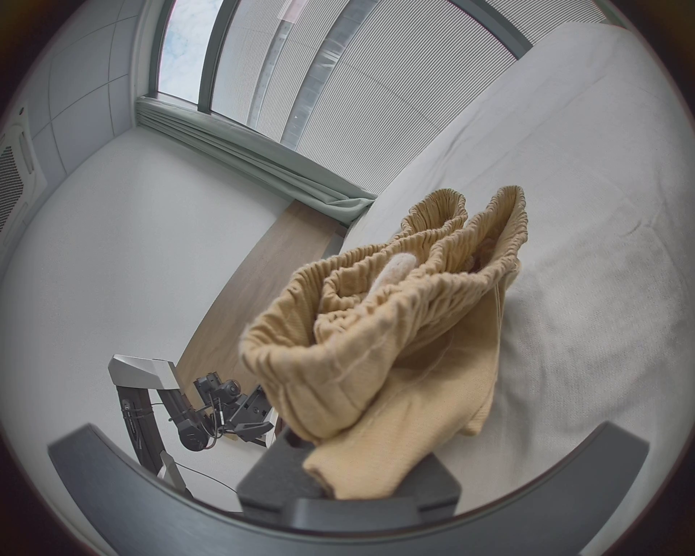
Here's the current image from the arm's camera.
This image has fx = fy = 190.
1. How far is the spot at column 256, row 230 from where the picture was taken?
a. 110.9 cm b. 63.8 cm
a
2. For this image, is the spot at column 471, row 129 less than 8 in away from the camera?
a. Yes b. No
b
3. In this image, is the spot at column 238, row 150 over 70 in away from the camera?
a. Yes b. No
b
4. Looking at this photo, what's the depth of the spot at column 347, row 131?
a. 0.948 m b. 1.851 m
a
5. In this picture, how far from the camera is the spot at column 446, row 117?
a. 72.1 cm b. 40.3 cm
a
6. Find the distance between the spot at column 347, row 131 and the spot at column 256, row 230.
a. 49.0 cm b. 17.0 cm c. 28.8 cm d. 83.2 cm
d
